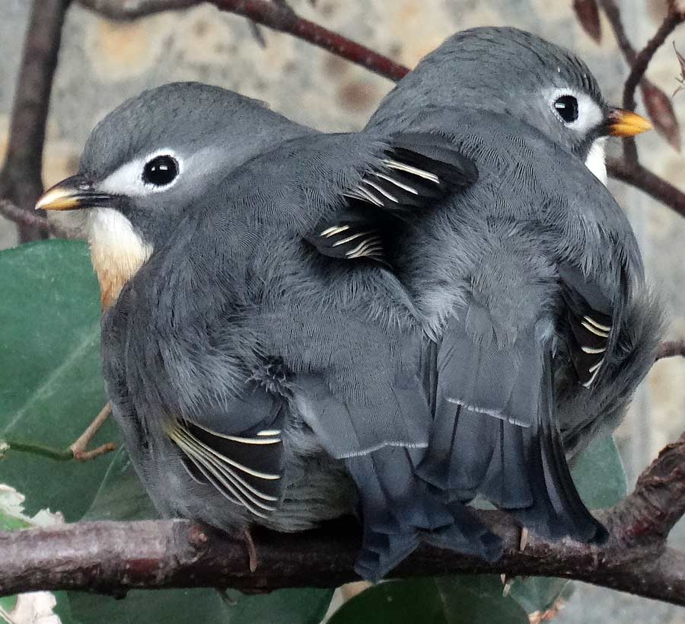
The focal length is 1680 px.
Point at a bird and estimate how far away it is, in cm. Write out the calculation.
Pixel: (521, 275)
Opposite edges: (502, 27), (544, 534)
Apparent span = √((544 − 502)² + (534 − 27)²) = 509 px
True span ≈ 9.5 cm
Depth = focal length × true span / apparent span = 1680 × 9.5 / 509 = 31.4 cm
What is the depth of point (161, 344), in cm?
31.3
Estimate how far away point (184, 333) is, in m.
0.310
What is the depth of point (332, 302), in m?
0.303
